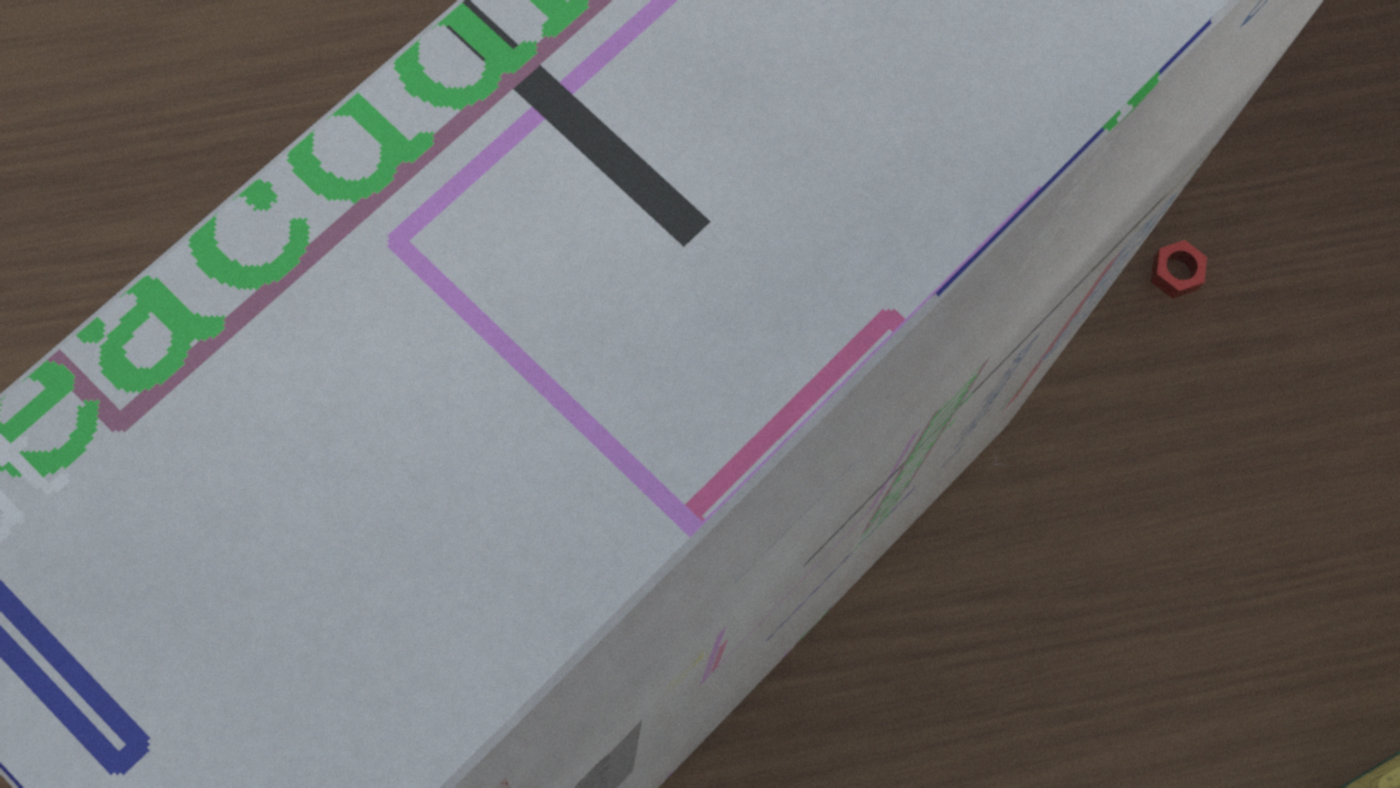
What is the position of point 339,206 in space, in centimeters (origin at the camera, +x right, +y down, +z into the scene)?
(-3.5, -1.8, 18.5)

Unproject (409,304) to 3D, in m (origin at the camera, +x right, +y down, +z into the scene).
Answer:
(-0.028, -0.009, 0.182)

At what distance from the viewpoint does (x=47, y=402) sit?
178 mm

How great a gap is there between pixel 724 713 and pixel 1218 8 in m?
0.286

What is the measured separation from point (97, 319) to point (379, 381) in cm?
2.8

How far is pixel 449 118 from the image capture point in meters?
0.188

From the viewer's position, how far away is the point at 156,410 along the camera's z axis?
0.584 ft

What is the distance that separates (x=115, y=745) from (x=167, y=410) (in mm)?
31

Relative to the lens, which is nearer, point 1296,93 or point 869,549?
point 869,549

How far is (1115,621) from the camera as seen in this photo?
0.486 meters

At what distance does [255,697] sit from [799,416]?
2.23 inches

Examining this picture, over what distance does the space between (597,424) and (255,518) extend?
0.033m

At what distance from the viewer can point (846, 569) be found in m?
0.407

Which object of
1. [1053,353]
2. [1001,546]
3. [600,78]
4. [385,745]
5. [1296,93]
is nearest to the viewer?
[385,745]

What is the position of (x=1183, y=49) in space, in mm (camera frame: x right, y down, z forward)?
(50, -35, 195)

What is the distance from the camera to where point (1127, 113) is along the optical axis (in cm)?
19.3

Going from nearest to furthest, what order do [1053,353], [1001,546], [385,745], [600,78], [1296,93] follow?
1. [385,745]
2. [600,78]
3. [1053,353]
4. [1001,546]
5. [1296,93]

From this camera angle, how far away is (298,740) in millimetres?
170

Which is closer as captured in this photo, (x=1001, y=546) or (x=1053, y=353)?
(x=1053, y=353)

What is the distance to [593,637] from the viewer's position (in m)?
0.174

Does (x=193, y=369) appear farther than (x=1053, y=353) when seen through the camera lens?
No

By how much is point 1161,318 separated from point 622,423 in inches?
14.08

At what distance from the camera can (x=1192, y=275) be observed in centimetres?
51.3
